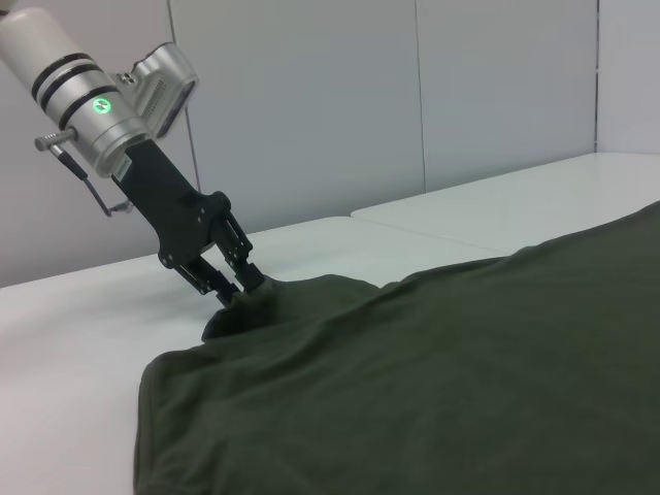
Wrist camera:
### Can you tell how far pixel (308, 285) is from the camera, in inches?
About 24.2 in

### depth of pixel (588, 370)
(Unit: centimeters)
About 39.2 cm

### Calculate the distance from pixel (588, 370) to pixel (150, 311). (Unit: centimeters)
About 39.8 cm

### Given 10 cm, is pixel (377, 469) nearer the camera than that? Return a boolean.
False

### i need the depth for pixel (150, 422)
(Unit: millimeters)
About 385 mm

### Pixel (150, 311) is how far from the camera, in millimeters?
About 605 mm

